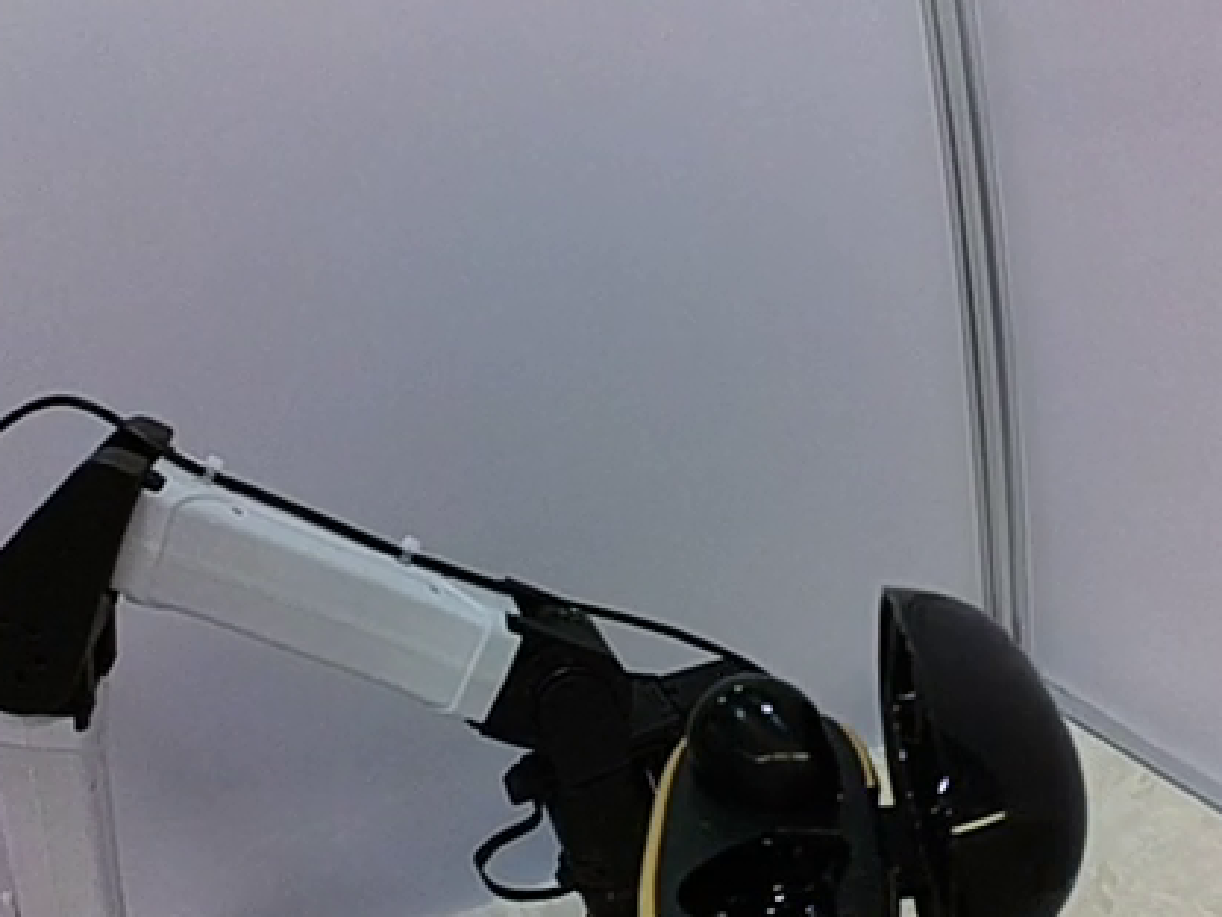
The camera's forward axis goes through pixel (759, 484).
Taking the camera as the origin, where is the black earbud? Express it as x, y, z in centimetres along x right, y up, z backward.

[0.0, -2.5, -9.9]

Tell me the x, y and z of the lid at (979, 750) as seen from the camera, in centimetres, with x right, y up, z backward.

[2.1, -2.5, -9.1]

